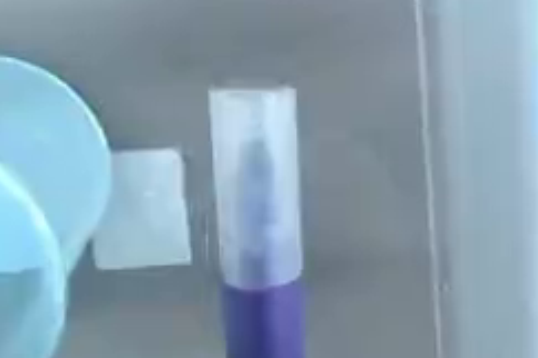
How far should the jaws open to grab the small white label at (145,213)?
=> About 2.9 cm across.
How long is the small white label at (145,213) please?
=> close to 4.5 cm
